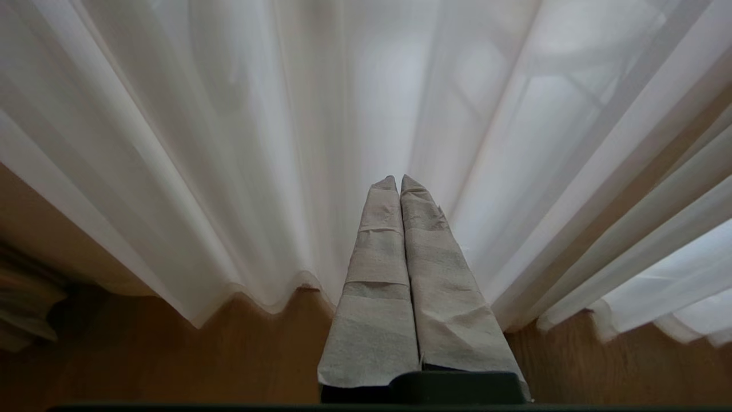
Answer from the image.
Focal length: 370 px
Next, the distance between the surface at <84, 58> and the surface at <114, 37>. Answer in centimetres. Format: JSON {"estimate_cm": 7.0}
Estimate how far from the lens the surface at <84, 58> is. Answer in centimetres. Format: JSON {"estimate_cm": 64.1}
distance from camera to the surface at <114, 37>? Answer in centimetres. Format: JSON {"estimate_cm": 62.6}
